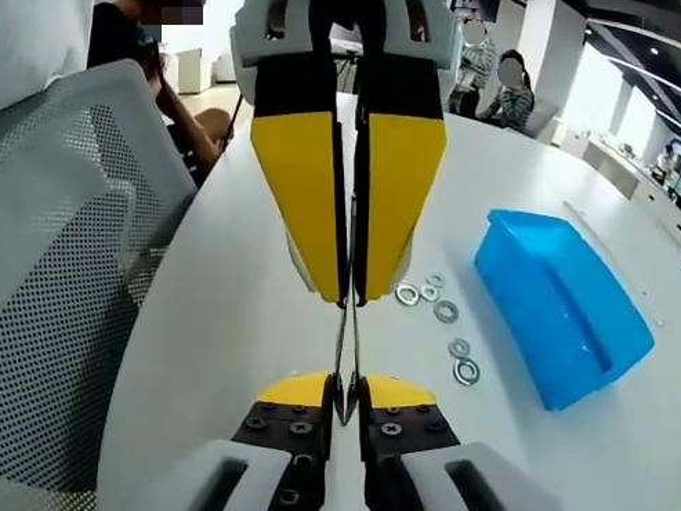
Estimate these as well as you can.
container position in the image: (561, 307)
table pixel: (216, 322)
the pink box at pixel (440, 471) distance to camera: Pink box not found.
